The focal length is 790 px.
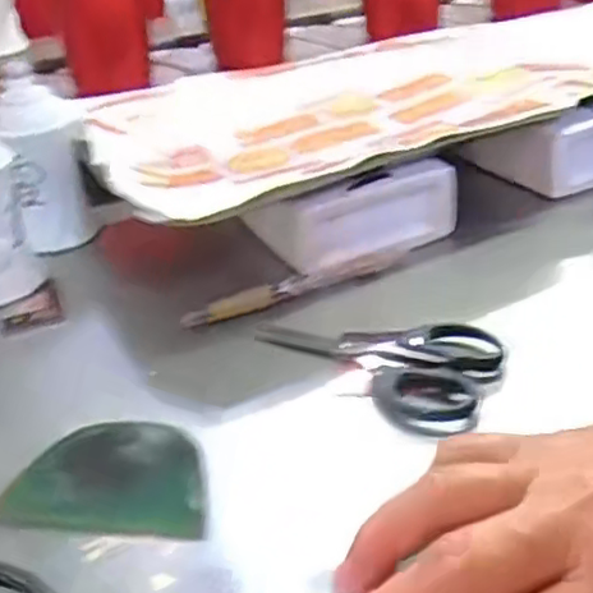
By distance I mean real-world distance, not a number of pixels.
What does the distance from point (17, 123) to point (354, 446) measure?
298 millimetres

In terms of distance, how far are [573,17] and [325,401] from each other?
1.832ft

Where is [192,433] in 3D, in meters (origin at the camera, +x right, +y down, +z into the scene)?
(-0.046, 0.061, 0.351)

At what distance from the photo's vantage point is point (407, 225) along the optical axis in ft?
1.567

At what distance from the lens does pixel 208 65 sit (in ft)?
2.597

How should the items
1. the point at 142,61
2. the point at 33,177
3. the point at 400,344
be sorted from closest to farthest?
the point at 400,344 → the point at 33,177 → the point at 142,61

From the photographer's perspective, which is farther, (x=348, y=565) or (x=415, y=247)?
(x=415, y=247)

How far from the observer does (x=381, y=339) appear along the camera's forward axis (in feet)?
1.324

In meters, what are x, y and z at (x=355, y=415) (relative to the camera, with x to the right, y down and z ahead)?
(0.027, 0.055, 0.364)

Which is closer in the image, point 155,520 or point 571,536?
point 571,536

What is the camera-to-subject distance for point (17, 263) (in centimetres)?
47.7

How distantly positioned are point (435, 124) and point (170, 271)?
8.20 inches

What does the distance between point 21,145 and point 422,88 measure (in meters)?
0.280

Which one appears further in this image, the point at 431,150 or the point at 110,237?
the point at 110,237

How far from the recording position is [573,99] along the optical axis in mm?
544

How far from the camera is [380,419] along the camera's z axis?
1.178 ft

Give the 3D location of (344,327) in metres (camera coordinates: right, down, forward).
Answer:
(0.025, 0.017, 0.420)

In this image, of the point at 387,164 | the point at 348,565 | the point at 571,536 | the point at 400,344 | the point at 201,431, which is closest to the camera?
the point at 571,536

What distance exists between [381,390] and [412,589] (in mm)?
146

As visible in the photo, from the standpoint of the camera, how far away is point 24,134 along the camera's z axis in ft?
1.597

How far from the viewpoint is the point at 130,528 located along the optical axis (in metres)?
0.311

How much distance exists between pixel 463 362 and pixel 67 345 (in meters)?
0.212

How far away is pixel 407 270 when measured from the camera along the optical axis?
0.472 meters
